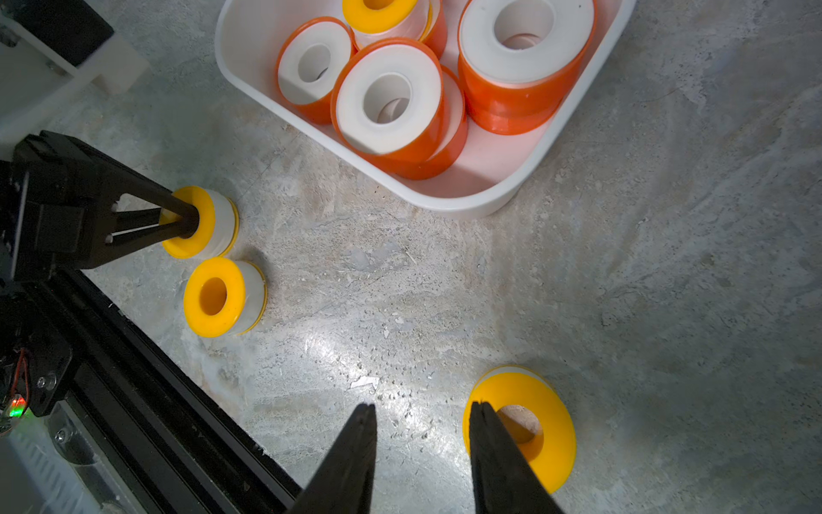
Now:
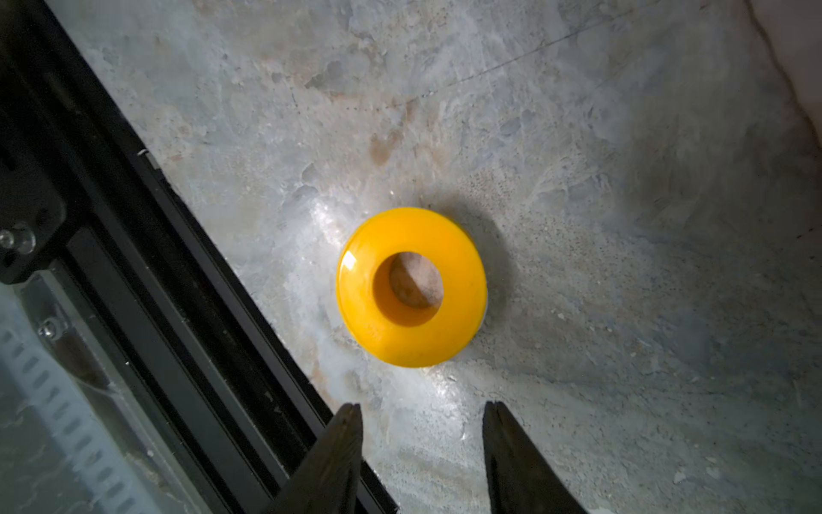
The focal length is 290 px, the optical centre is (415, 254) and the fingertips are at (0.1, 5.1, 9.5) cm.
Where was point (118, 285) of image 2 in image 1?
[100, 387]
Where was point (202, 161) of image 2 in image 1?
[138, 295]
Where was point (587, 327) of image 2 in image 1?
[315, 278]
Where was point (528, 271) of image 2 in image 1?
[282, 266]
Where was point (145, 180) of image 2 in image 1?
[112, 319]
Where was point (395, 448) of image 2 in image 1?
[251, 406]
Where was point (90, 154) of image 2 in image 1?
[87, 320]
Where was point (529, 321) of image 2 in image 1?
[291, 290]
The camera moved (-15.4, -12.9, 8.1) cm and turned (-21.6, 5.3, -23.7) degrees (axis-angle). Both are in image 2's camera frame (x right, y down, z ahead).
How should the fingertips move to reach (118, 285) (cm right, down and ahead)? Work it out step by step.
Same point in image 1: (100, 387)
Lens distortion: small, but non-square pixels can throw off triangulation
Depth by eye ≈ 15.7 cm
Right of the camera = (x - centre x) * depth / focal length = (118 - 415) * 15.7 / 290 = -16.1 cm
Down from the camera = (y - centre y) * depth / focal length = (285 - 254) * 15.7 / 290 = 1.7 cm
Offset = (right, down, depth) - fingertips = (-16.1, 1.7, 15.7) - (0.1, 5.1, 9.5) = (-16.2, -3.4, 6.2) cm
Between the fingers? no
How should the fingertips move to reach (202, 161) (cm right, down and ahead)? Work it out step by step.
Same point in image 1: (138, 295)
Lens distortion: small, but non-square pixels can throw off triangulation
Depth by eye ≈ 14.2 cm
Right of the camera ≈ -10.5 cm
Down from the camera ≈ -4.3 cm
Offset = (right, down, depth) - fingertips = (-10.5, -4.3, 14.2) - (0.1, 5.1, 9.5) = (-10.6, -9.4, 4.7) cm
Between the fingers? no
